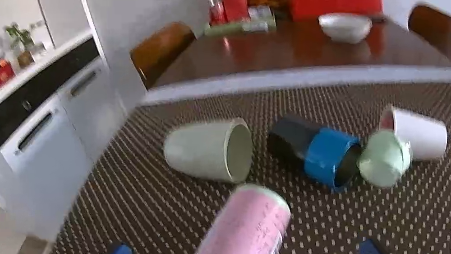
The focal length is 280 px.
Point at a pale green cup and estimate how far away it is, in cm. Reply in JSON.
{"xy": [210, 151], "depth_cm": 34.3}
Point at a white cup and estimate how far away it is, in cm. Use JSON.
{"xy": [419, 133], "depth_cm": 31.0}
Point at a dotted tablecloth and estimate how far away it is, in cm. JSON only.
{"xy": [446, 246], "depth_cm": 24.5}
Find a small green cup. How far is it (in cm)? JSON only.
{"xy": [383, 160], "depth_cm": 30.4}
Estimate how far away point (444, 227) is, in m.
0.27
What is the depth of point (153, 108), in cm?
61.6
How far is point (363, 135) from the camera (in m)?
0.41
